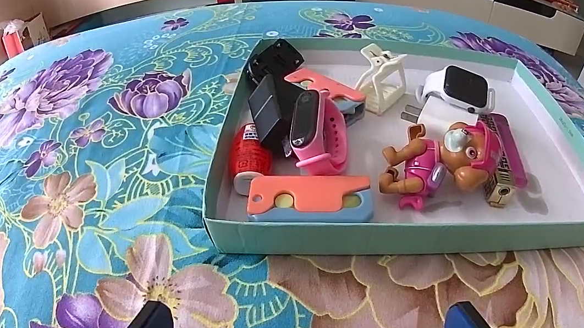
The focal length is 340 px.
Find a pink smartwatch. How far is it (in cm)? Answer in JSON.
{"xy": [318, 135], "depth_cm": 18.5}
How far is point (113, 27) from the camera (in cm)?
44.1
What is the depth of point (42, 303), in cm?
15.8
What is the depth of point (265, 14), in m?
0.413
